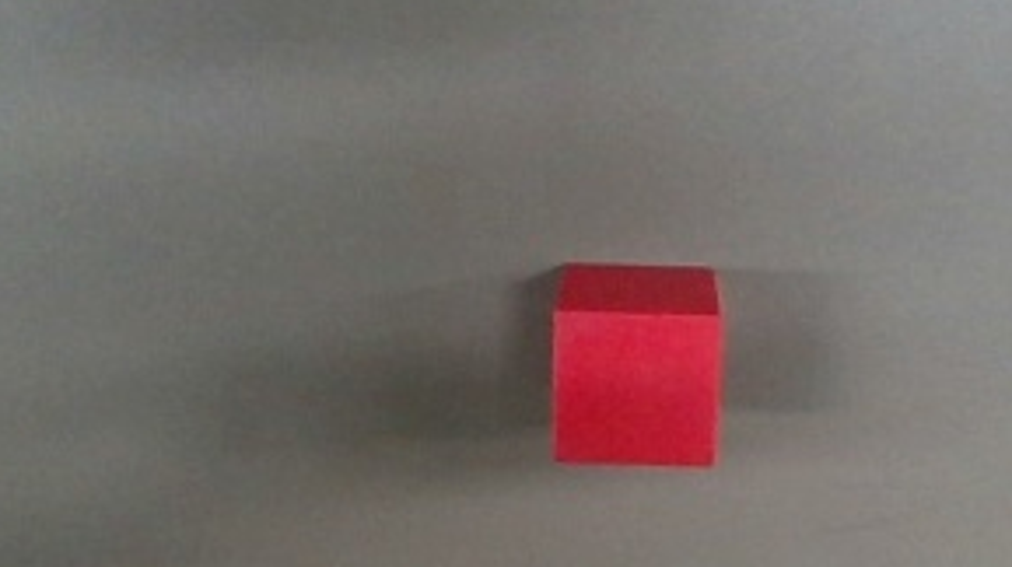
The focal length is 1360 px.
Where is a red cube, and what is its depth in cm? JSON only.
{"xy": [639, 327], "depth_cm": 28.5}
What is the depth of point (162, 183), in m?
0.31
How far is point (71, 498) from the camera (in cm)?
33.1
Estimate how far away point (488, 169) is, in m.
0.31
